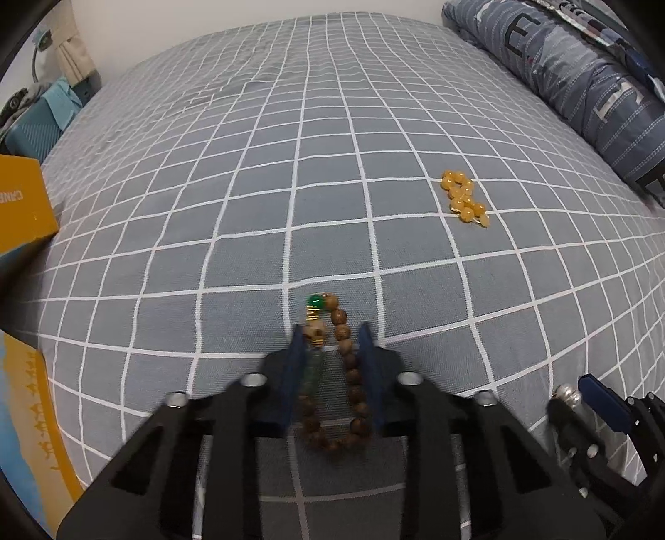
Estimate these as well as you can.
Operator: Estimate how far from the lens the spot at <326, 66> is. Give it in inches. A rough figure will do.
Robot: 14
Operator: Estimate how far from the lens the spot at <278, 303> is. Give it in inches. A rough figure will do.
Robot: 5
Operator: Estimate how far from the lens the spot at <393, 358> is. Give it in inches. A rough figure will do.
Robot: 3
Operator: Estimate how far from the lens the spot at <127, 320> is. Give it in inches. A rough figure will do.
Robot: 5
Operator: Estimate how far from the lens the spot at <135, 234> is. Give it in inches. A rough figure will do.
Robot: 6
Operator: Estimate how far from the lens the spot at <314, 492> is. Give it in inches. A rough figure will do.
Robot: 3
